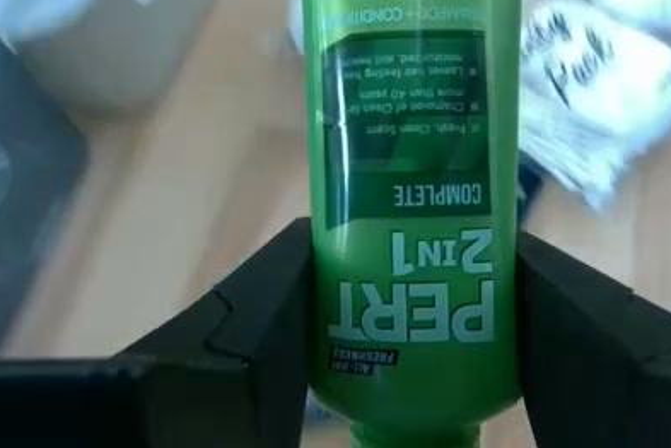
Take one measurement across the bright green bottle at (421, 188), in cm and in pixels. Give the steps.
Actual size ≈ 3.1 cm
Opposite edges: (311, 188), (513, 188)
Size in the image = 513 - 311 = 202 px
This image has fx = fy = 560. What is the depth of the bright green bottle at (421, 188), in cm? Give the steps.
Depth = focal length × actual size / size in the image = 560 × 3.1 / 202 = 8.6 cm
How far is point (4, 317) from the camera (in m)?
0.23
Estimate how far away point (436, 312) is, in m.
0.08
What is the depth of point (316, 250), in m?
0.09
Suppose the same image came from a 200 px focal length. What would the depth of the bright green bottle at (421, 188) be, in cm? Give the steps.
Depth = focal length × actual size / size in the image = 200 × 3.1 / 202 = 3.1 cm
